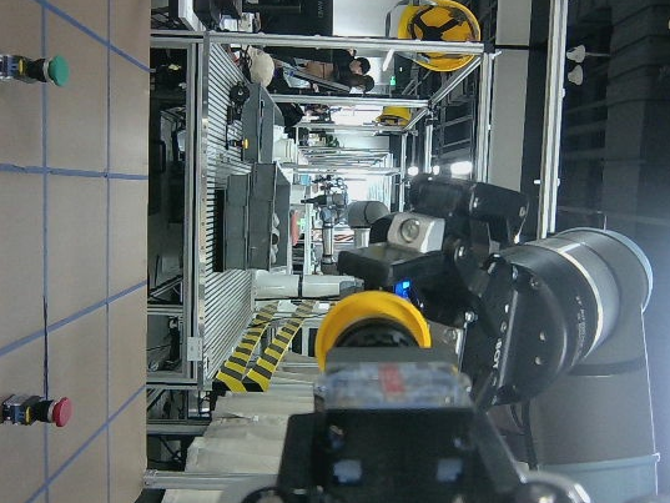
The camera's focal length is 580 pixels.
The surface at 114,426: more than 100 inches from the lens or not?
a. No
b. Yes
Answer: a
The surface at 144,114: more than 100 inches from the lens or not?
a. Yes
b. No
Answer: b
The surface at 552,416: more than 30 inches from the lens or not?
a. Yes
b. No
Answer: b
